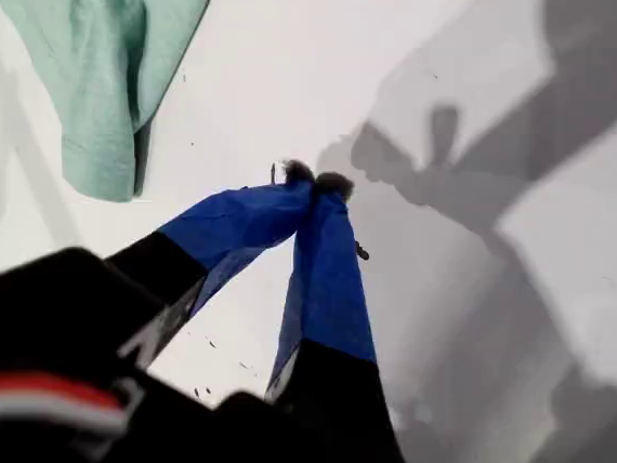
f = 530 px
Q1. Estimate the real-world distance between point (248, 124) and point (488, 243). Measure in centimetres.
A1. 10.3 centimetres

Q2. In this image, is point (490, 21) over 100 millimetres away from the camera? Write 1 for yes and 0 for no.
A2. 1

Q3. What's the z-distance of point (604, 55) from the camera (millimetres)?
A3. 125 millimetres

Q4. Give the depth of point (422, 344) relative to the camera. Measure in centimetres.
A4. 17.3 centimetres

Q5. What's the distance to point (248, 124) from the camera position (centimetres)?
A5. 20.7 centimetres

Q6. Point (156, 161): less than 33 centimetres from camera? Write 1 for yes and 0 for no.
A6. 1

